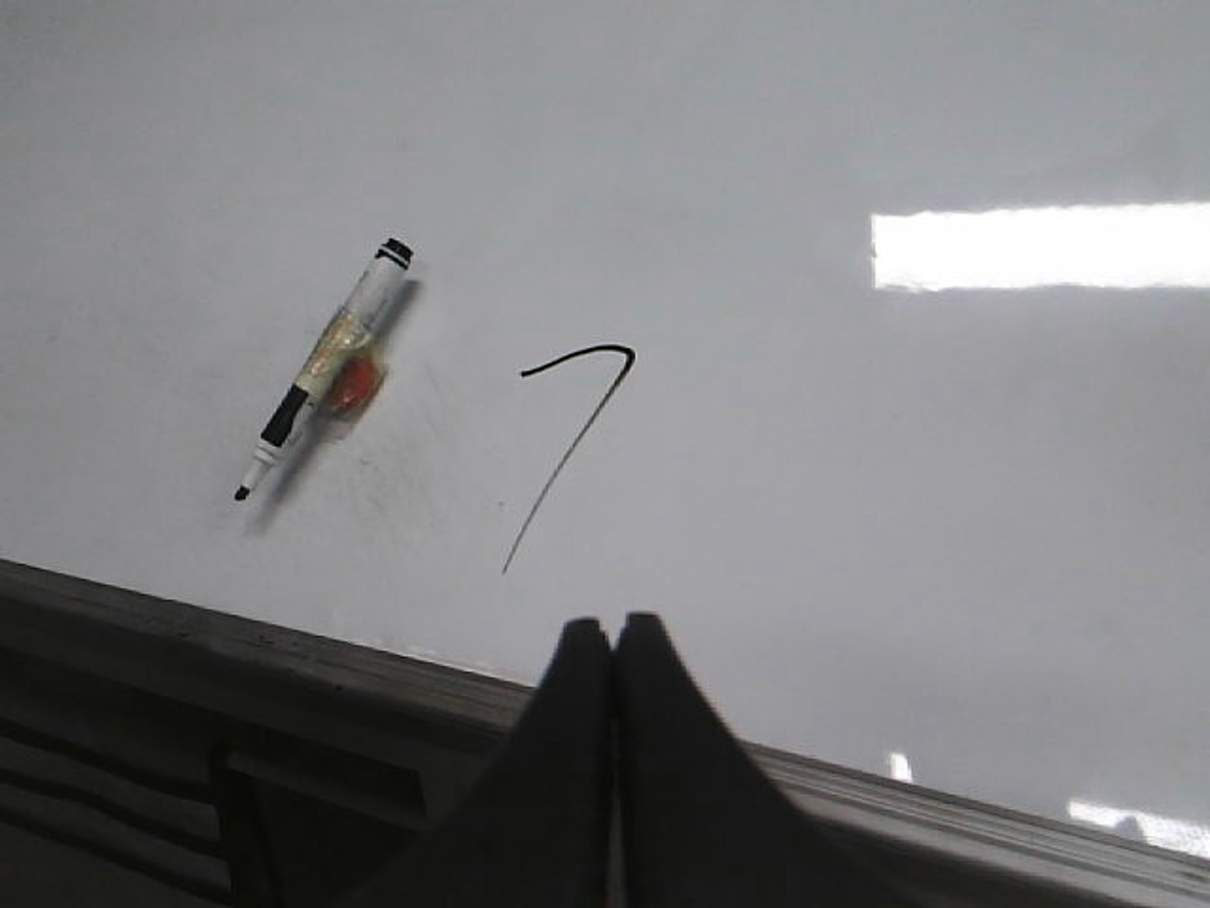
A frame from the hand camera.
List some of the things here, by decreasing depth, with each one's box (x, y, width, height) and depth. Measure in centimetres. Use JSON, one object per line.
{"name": "red plastic object", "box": [327, 356, 57, 58], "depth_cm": 43.1}
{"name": "white marker", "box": [234, 238, 178, 263], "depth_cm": 42.4}

